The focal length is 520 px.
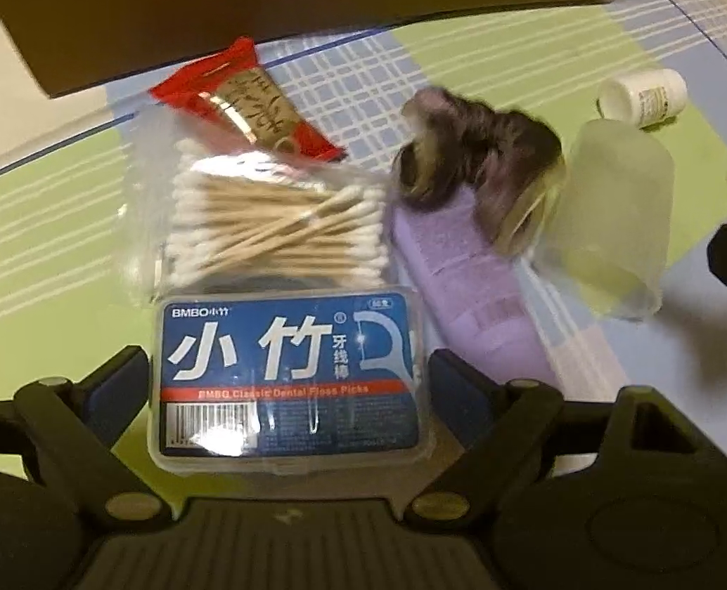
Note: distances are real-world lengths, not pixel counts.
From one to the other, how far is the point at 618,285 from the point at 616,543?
0.169 meters

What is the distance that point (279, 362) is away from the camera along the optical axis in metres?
0.130

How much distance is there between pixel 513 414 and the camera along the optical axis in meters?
0.092

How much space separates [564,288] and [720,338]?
8.9 cm

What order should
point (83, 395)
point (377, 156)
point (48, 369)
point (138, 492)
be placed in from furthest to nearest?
point (377, 156) > point (48, 369) > point (83, 395) > point (138, 492)

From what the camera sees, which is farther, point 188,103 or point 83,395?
point 188,103

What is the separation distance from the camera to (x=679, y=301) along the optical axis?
209mm

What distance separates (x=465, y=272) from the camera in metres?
0.180

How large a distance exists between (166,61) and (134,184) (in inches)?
2.72

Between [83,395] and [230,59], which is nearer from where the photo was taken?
[83,395]

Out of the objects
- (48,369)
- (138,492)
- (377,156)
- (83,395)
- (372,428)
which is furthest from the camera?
(377,156)

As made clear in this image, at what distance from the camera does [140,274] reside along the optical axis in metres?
0.183

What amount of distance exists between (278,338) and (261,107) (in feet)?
0.359

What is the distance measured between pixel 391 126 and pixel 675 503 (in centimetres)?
20.1

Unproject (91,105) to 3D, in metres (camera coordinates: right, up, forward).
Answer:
(-0.132, 0.091, 0.219)

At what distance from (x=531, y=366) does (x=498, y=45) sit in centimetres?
18.1

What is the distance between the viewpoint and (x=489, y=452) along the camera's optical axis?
8.0cm

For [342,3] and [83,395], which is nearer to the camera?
[83,395]

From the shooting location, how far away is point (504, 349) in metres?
0.166

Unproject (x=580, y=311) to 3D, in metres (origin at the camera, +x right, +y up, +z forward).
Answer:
(0.090, -0.009, 0.204)

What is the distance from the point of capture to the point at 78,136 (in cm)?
21.3

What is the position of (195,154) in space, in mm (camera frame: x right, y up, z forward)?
(-60, 51, 178)

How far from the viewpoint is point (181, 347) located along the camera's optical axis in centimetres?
12.9
